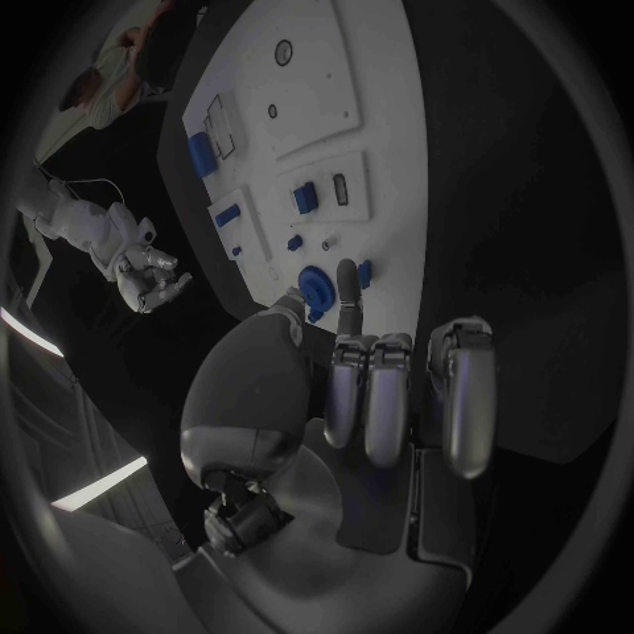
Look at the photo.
- camera range to the spot at pixel x=362, y=237 (cm): 17.8
- the spot at pixel x=424, y=149 z distance from camera (cm): 9.8
- the spot at pixel x=318, y=336 rearward offset from the spot at pixel x=412, y=169 (cm): 27.2
- the spot at pixel x=352, y=160 distance from lens (cm): 12.9
- the spot at pixel x=358, y=230 depth (from camera) (cm): 17.6
- dist the spot at pixel x=318, y=336 to the spot at pixel x=412, y=169 (cm): 30.8
- the spot at pixel x=321, y=300 depth estimate (cm): 25.7
